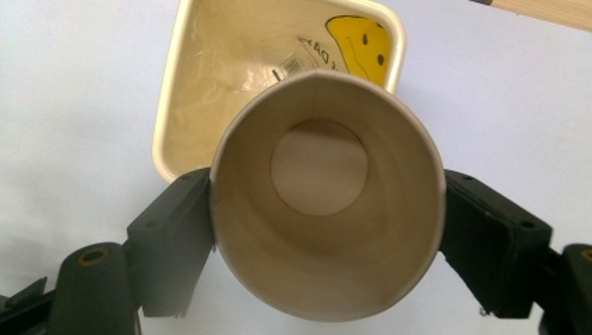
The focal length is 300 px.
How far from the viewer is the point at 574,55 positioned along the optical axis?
340 mm

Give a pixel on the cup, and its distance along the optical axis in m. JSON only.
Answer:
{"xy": [321, 231], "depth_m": 0.159}

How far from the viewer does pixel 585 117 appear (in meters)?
0.343

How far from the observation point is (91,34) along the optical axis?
35.4cm

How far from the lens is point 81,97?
362 mm

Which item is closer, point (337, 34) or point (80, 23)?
point (337, 34)

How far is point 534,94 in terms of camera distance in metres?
0.344

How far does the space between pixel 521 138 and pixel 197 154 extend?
359 mm

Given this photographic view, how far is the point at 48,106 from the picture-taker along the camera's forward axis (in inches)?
14.34

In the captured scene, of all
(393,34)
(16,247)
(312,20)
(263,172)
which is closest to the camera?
(263,172)

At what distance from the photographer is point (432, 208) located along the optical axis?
91 mm

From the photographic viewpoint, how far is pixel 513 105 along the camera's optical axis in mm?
346

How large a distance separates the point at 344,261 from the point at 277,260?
28mm

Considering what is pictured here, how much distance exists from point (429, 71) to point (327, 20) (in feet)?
0.526

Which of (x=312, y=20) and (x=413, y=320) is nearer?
(x=312, y=20)

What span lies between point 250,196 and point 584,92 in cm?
41.7

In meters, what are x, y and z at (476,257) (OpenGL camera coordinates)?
(0.047, -0.024, -0.079)

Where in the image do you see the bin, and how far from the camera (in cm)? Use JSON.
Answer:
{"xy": [203, 42], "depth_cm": 24.6}

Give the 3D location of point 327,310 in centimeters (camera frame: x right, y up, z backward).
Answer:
(1.0, -4.4, -9.3)
